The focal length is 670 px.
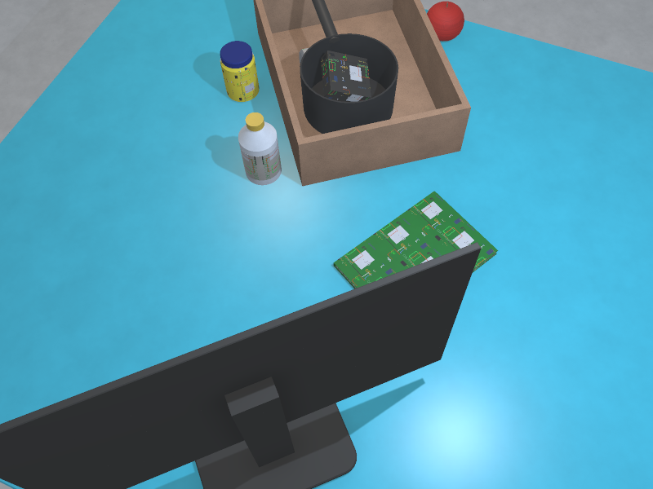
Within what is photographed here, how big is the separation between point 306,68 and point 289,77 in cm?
14.1

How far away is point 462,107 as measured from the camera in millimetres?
1140

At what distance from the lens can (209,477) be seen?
0.959m

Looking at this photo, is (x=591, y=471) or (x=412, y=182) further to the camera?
(x=412, y=182)

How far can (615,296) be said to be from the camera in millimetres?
1093

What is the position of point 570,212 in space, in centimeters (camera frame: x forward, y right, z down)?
(117.4, 42.4, -5.6)

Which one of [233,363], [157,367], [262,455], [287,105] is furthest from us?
[287,105]

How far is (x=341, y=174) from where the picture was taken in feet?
3.982

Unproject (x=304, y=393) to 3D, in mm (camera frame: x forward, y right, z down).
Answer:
(851, -27, 188)

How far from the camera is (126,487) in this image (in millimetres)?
887

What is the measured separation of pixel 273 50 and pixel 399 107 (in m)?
0.263

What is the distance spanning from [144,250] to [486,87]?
72.1cm

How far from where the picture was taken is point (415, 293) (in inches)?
28.23

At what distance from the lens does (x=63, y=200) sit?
47.67 inches

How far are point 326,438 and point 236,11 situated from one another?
3.040 ft

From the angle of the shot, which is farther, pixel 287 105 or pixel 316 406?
pixel 287 105

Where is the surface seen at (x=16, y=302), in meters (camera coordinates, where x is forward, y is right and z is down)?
(1.112, -0.510, 0.096)

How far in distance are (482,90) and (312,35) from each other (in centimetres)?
36.8

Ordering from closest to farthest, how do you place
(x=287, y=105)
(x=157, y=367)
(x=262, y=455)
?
(x=157, y=367) → (x=262, y=455) → (x=287, y=105)

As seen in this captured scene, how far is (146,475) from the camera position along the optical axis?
0.877m

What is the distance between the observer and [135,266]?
1141 mm

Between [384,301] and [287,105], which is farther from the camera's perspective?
[287,105]

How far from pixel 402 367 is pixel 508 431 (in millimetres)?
203
